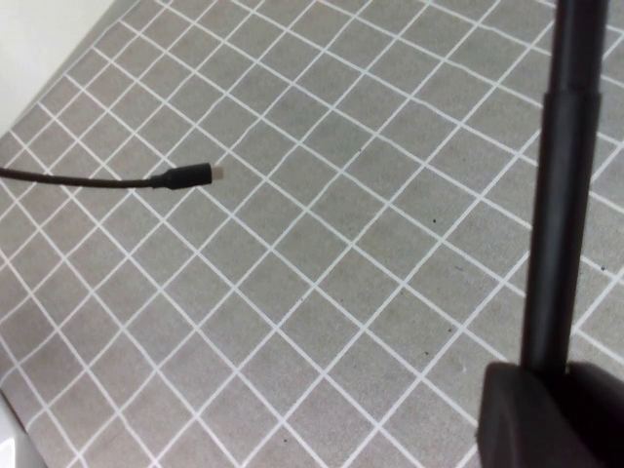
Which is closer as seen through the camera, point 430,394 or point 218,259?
point 430,394

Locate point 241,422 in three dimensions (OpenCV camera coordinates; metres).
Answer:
(-0.046, 0.118, 0.397)

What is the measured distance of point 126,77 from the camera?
1.946 ft

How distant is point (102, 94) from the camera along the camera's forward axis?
1.939 feet

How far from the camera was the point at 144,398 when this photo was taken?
0.426 metres

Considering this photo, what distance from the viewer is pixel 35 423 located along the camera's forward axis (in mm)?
441

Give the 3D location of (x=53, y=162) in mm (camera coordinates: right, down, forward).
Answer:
(-243, -80, 564)

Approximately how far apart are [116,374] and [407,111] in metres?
0.303

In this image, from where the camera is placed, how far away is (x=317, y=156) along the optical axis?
0.480m

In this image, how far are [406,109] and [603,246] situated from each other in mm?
183

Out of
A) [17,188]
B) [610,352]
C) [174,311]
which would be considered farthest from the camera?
[17,188]

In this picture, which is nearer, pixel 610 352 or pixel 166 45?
pixel 610 352

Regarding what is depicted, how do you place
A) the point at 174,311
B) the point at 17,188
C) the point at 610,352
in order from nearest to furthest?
the point at 610,352
the point at 174,311
the point at 17,188

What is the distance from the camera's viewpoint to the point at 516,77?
1.517 ft

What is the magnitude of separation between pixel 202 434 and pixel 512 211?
0.261 m

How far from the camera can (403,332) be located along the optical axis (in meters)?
0.393

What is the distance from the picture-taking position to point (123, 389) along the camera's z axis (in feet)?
1.423

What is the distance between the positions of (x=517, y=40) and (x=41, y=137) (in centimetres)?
44.7

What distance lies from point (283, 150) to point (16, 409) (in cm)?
28.8

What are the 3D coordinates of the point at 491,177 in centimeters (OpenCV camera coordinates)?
(13.0, -5.0, 42.7)

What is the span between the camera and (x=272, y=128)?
0.508m

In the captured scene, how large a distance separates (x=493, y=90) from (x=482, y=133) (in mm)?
41

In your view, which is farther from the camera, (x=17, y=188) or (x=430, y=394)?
(x=17, y=188)
